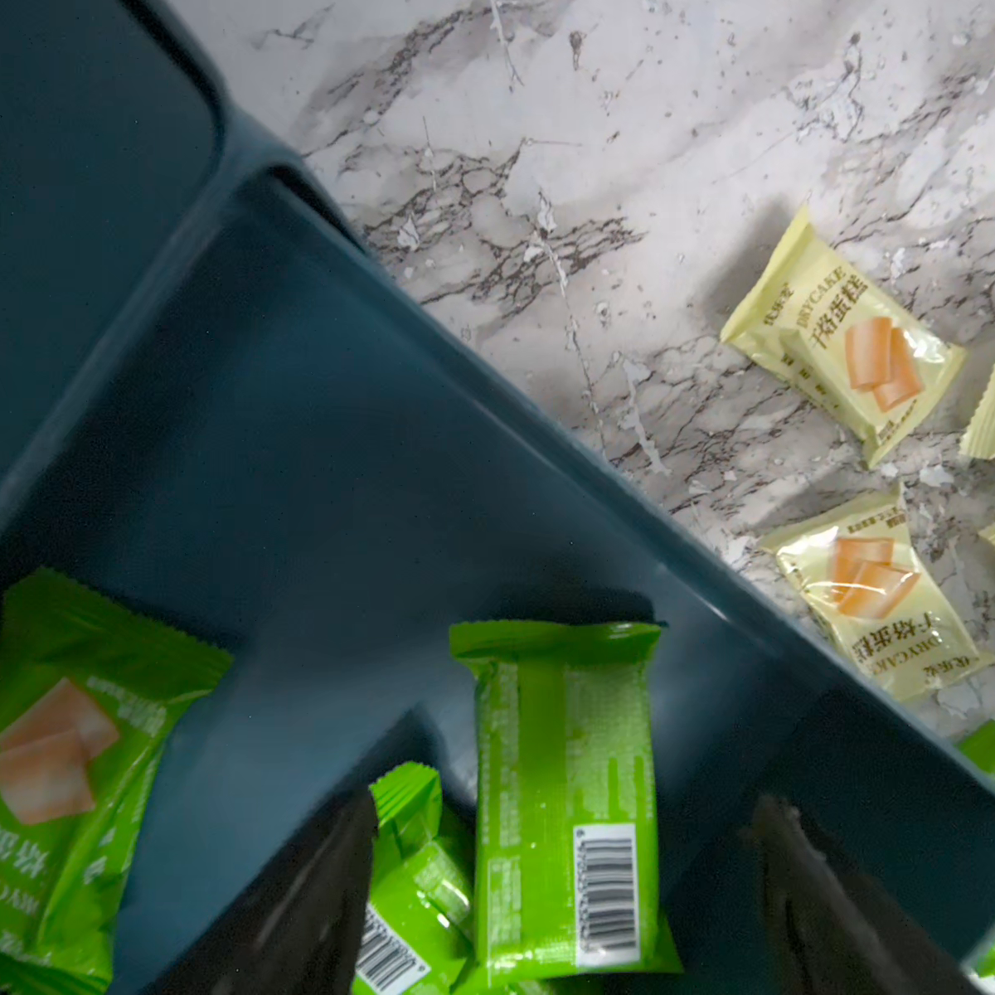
1. How big is the gap between the gripper tips and the smaller green packet located at (416, 871)? (in cm) Return JSON.
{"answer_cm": 7.4}
